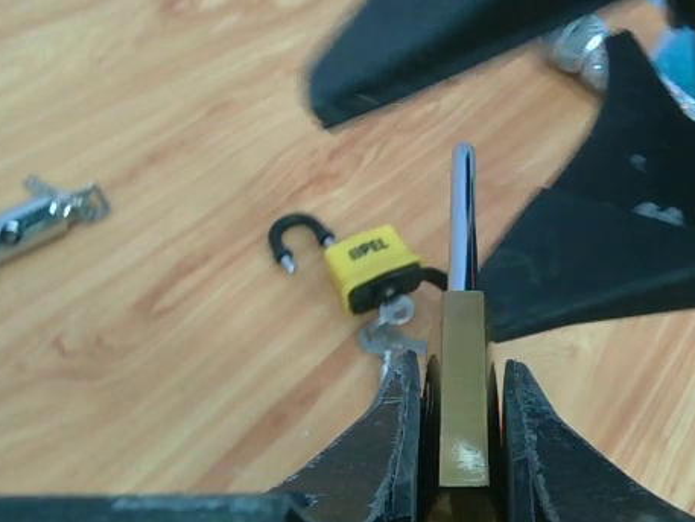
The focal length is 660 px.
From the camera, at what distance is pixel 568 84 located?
0.525m

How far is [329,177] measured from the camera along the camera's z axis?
0.440 m

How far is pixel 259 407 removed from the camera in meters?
0.344

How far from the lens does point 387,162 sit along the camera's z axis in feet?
1.486

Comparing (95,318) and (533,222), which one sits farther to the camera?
(95,318)

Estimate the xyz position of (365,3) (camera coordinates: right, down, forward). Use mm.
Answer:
(4, -43, 114)

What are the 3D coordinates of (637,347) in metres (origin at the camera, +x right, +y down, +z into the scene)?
(0.179, 0.053, 0.380)

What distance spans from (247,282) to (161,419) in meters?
0.089

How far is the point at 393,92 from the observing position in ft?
0.342

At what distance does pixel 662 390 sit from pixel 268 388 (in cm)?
22.7

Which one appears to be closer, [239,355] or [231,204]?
[239,355]

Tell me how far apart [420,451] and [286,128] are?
1.265ft

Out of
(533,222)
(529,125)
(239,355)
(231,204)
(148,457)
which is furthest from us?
(529,125)

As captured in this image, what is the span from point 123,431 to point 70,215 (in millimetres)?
128

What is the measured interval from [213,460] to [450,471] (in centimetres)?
24.6

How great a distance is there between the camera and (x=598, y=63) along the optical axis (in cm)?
49.6

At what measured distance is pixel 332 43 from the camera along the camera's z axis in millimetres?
111

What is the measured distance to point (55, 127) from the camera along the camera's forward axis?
17.42 inches

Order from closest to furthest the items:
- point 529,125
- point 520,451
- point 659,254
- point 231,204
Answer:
point 520,451 < point 659,254 < point 231,204 < point 529,125

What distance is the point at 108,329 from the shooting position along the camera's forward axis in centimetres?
36.4

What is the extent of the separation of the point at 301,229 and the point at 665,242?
28.4cm

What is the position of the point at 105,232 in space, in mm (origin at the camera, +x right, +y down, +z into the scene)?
(-132, -15, 400)

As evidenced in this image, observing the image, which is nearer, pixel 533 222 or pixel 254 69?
pixel 533 222
